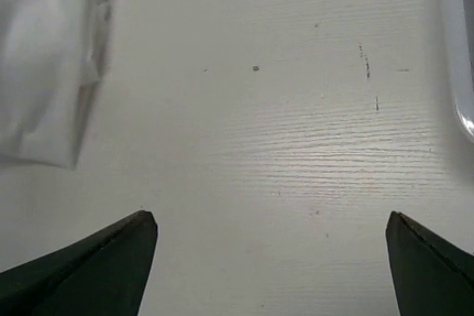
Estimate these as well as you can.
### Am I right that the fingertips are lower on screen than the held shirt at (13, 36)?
Yes.

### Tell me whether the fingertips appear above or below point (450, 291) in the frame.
Above.

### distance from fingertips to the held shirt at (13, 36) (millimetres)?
Around 438 millimeters.

